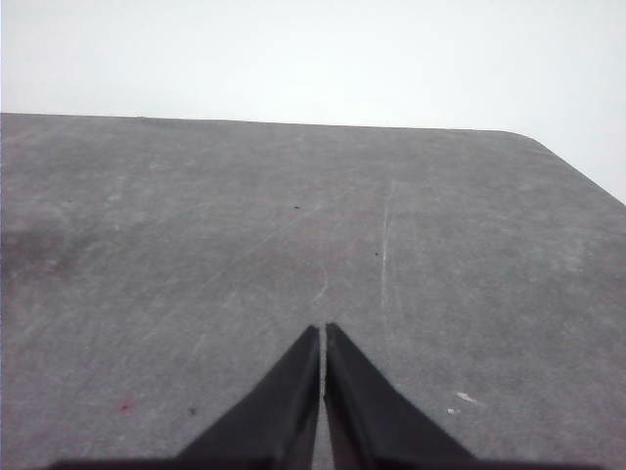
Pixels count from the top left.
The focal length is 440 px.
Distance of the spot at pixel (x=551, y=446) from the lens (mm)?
Approximately 238 millimetres

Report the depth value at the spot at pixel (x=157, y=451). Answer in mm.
Approximately 222 millimetres

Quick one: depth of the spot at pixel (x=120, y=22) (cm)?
Approximately 62.1 centimetres

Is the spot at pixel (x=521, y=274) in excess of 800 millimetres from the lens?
No

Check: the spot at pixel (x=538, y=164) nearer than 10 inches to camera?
No

